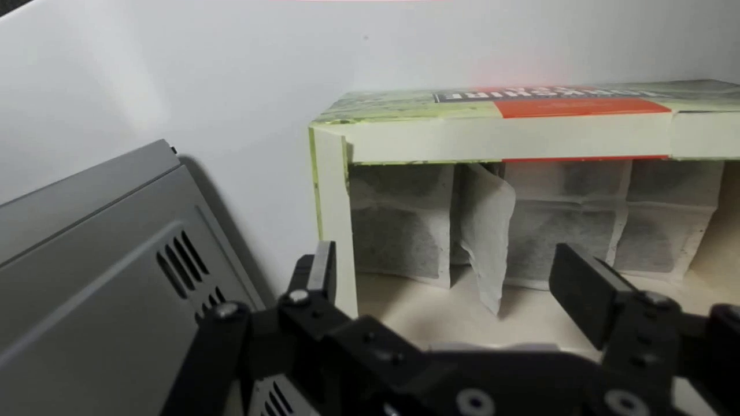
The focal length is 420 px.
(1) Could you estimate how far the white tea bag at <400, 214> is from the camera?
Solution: 27.5 cm or so.
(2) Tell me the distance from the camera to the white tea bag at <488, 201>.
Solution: It's about 22.7 cm away.
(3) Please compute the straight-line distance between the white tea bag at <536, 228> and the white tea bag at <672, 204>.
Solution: It comes to 7.9 cm.
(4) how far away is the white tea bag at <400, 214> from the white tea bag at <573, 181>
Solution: About 10.4 cm, straight-line.
